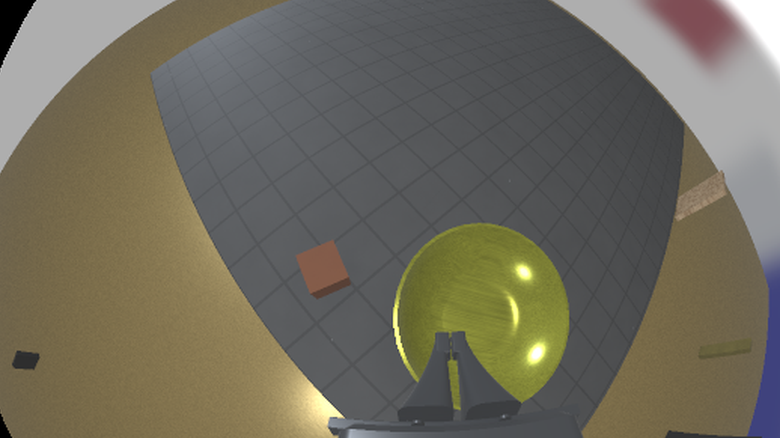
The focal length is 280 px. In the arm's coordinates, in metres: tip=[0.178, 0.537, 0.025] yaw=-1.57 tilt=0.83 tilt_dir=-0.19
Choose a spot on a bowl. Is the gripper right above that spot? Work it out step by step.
Bowl: pixel (487, 304)
Spot straight below the gripper: (419, 336)
Error right in the picture ≈ 0.071 m
Error up in the picture ≈ 0.029 m
Picture right, in the arm's axes = (cos(yaw), sin(yaw)) = (cos(-1.57), sin(-1.57)) = (0.001, -1.000)
Picture up, in the arm's axes = (-sin(yaw), cos(yaw)) = (1.000, 0.001)
Move = error right × picture right + error up × picture up = 0.071 × (0.001, -1.000) + 0.029 × (1.000, 0.001) = (0.029, -0.071) m
Target = tip + move = (0.178, 0.537) + (0.029, -0.071) = (0.207, 0.466) m
Length of the move = √(0.029² + (-0.071)²) = 0.077 m
Lined up (within 0.02 m)? 0.077 ≥ 0.02, so no
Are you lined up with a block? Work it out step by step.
Block: pixel (322, 270)
Spot straight below the gripper: (419, 336)
Error right in the picture ≈ -0.083 m
Error up in the picture ≈ 0.052 m
Picture right, in the arm's axes = (cos(yaw), sin(yaw)) = (cos(-1.57), sin(-1.57)) = (0.001, -1.000)
Picture up, in the arm's axes = (-sin(yaw), cos(yaw)) = (1.000, 0.001)
Move = error right × picture right + error up × picture up = -0.083 × (0.001, -1.000) + 0.052 × (1.000, 0.001) = (0.052, 0.083) m
Target = tip + move = (0.178, 0.537) + (0.052, 0.083) = (0.230, 0.620) m
Length of the move = √(0.052² + 0.083²) = 0.098 m
Lined up (within 0.02 m)? 0.098 ≥ 0.02, so no
